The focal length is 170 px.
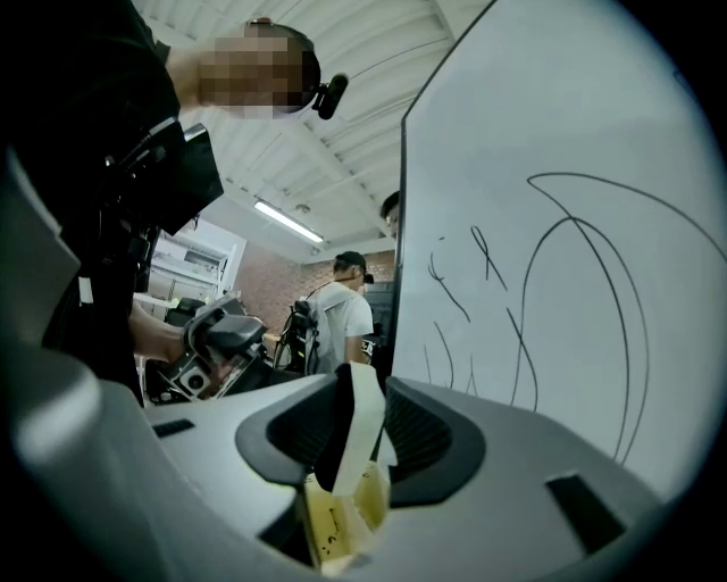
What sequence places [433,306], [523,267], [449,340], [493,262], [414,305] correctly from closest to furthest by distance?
[523,267]
[493,262]
[449,340]
[433,306]
[414,305]

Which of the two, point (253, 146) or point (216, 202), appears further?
point (216, 202)

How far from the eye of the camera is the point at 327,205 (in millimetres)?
2455

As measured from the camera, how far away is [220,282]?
6.574ft

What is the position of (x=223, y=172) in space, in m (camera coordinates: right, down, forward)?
(-2.000, -1.703, 1.727)

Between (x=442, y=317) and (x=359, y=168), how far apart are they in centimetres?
218.7

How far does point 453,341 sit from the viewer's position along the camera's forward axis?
0.129 metres

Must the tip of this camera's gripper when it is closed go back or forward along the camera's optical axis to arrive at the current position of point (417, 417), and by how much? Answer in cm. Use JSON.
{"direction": "back", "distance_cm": 3.7}

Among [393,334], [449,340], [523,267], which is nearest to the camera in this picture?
[523,267]

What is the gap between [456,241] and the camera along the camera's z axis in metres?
0.146

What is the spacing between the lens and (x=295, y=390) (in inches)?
3.14

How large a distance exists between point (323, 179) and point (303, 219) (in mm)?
1102

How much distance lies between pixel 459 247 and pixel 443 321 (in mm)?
69

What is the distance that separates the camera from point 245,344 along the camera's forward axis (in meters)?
0.138

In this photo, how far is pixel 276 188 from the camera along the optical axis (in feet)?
6.902

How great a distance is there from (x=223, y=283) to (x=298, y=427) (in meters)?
2.784

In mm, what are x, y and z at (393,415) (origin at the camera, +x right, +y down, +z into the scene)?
(18, 73, 88)

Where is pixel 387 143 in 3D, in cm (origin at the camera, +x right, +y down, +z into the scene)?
(24.2, -149.5, 140.7)

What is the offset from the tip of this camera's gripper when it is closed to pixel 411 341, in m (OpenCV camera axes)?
(0.060, 0.002, 0.076)

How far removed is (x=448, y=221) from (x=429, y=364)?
14.4 centimetres

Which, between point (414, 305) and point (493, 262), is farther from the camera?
point (414, 305)

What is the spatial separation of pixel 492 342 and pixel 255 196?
322.9 cm

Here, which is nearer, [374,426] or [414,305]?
[374,426]

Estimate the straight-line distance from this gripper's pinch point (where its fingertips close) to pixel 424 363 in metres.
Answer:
0.084

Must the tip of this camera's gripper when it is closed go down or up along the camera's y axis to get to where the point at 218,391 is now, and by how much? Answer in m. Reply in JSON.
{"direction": "down", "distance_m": 0.075}

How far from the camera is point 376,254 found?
286.3 centimetres

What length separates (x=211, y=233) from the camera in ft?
10.972
